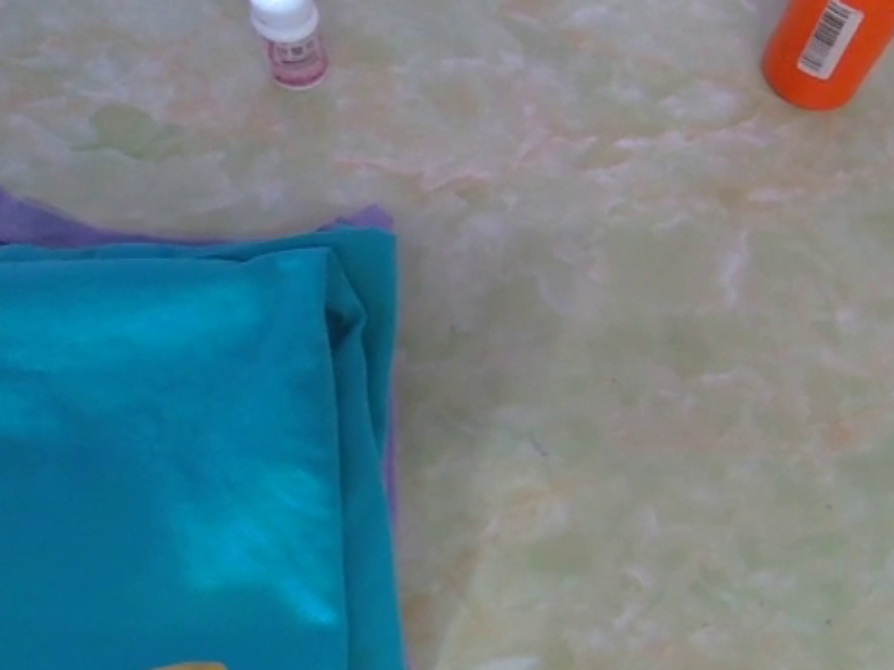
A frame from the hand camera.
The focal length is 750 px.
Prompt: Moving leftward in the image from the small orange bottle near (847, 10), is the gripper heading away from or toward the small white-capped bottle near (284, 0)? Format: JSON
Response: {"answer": "toward"}

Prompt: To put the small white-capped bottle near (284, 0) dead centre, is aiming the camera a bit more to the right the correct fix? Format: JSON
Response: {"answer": "no"}

